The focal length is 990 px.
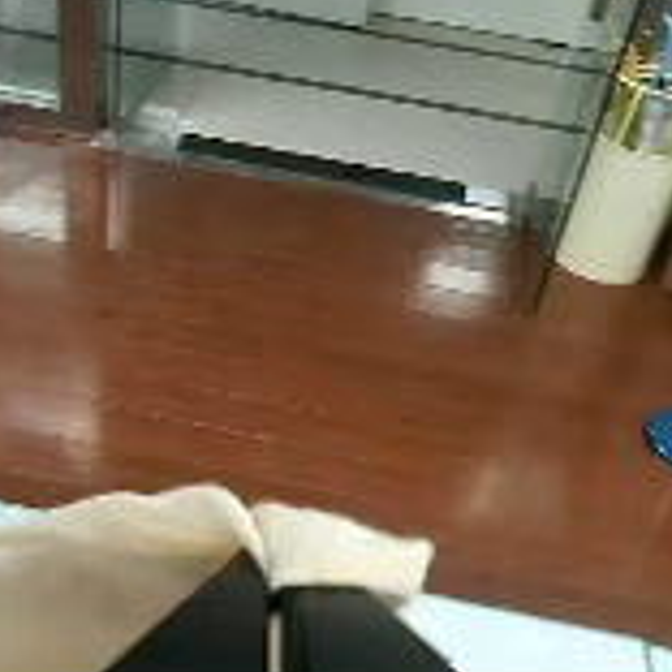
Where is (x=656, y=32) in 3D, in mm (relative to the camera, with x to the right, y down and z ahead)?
(336, -320, 1082)

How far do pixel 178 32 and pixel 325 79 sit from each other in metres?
0.198

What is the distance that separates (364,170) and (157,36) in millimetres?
320

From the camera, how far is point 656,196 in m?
1.159

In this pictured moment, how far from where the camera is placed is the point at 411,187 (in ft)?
4.373

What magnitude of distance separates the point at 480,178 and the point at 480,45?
6.81 inches

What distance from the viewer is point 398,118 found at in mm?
1284

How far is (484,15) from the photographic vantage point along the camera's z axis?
120.7 centimetres

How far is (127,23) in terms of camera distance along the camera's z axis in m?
1.276

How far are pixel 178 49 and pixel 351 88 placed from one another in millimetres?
230

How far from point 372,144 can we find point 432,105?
0.095m

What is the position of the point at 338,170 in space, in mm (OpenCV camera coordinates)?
(2, -222, 1336)

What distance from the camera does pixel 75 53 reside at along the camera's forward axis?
4.218ft

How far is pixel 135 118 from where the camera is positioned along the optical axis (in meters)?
1.357

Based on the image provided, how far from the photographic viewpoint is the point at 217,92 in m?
1.309

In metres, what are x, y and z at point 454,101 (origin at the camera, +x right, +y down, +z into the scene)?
(0.147, -0.293, 1.260)

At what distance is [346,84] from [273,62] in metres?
0.098

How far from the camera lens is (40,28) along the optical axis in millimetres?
1294
